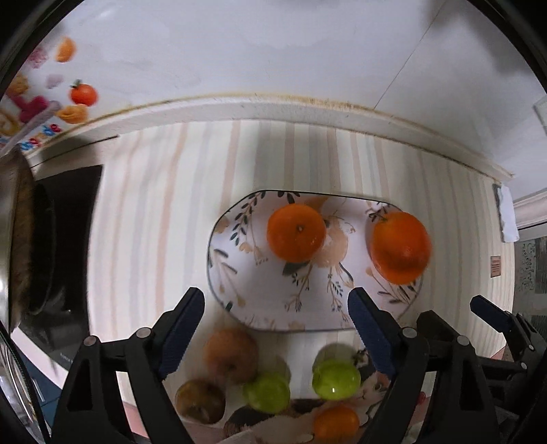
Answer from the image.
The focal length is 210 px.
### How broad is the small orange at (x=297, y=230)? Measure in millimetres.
I'd say 59 millimetres.

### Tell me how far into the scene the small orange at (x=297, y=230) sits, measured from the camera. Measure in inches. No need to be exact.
I'd estimate 8 inches.

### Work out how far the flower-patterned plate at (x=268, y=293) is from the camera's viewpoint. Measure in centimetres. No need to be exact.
Looks like 24 centimetres.

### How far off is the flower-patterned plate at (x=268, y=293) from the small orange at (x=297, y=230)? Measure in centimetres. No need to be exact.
roughly 9 centimetres

